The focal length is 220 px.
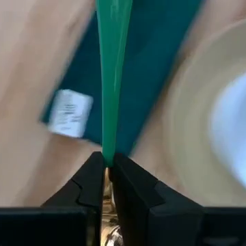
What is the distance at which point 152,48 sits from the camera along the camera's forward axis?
27.4cm

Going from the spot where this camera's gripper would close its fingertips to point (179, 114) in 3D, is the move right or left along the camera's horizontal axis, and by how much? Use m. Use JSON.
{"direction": "right", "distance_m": 0.073}

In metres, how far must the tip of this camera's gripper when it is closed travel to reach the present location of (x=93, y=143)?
0.167

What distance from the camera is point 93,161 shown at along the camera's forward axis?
9.2 centimetres

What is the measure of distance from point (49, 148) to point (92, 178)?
0.670 ft

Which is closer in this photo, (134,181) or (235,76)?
(134,181)

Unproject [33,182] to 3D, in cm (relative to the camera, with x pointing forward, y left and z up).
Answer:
(26.1, 11.1, -7.4)

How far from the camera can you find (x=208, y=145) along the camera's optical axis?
0.995 ft

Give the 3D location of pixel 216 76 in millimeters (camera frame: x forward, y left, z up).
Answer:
(297, -116, 58)

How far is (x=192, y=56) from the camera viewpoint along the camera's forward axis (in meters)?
0.259

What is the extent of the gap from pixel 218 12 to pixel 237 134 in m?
0.158

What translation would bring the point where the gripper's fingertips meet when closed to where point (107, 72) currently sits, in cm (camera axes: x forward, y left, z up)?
(-1.6, 0.1, 4.1)

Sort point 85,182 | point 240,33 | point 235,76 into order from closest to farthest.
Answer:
point 85,182
point 240,33
point 235,76

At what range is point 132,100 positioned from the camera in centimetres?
27.1

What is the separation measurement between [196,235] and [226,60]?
11.48 inches

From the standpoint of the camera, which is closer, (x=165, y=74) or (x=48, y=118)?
(x=48, y=118)

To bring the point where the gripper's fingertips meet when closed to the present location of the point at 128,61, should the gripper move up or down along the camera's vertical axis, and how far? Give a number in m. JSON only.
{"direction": "up", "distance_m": 0.093}

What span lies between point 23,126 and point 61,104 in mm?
56

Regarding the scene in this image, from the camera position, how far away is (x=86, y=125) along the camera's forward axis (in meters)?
0.257

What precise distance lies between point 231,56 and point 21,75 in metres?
0.256

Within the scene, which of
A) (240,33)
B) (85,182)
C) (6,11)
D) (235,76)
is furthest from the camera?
(235,76)

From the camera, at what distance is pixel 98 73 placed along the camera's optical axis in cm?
26.0

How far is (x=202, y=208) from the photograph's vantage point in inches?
1.57

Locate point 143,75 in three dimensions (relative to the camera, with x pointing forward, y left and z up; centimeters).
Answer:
(27.3, -2.4, 5.7)

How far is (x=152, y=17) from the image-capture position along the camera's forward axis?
270 mm

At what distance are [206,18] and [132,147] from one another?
7.42 inches

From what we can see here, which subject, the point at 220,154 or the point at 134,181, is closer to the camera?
the point at 134,181
